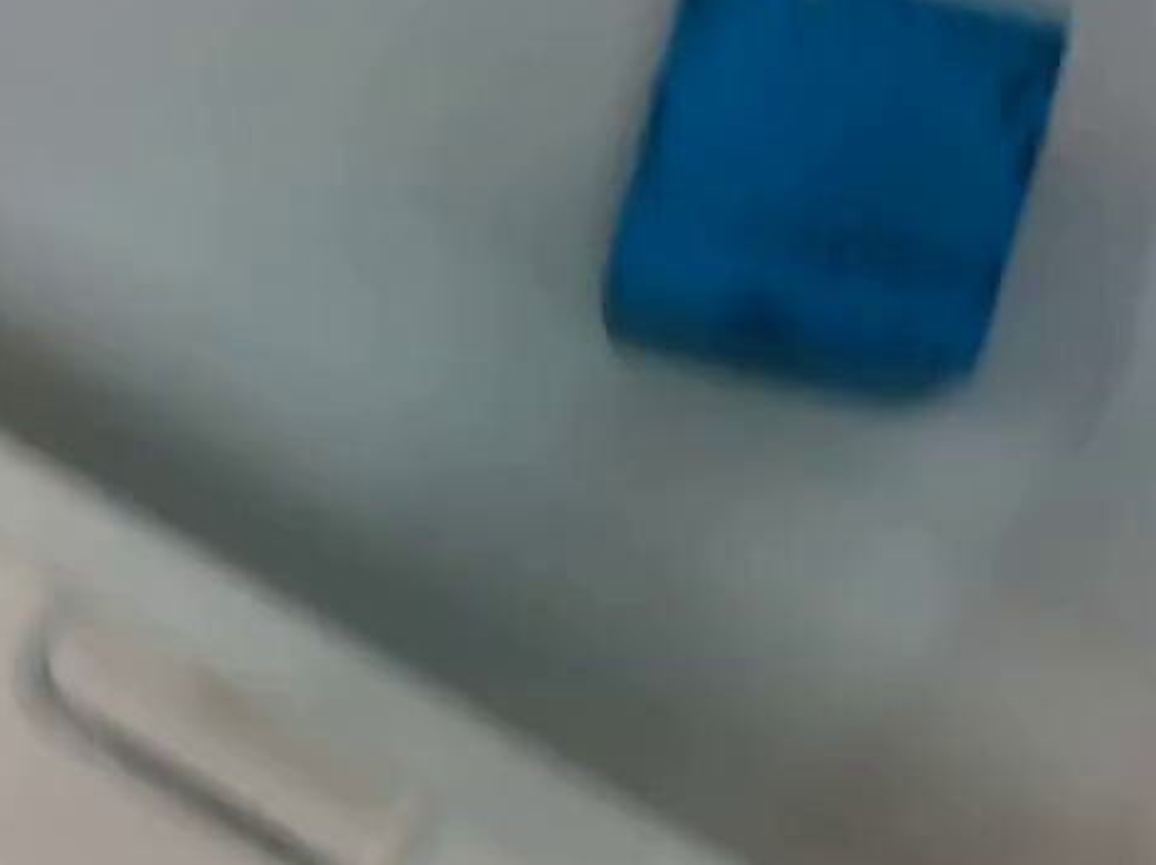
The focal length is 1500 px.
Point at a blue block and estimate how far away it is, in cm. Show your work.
Pixel: (841, 141)
Edge pixels: (646, 133), (1015, 219)
Size in pixels = √((1015 - 646)² + (219 - 133)²) = 379 px
True size ≈ 5.3 cm
Distance from the camera = focal length · true size / size in pixels = 1500 · 5.3 / 379 = 21.0 cm
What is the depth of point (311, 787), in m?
0.258
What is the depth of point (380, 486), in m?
0.263
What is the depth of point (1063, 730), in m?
0.257
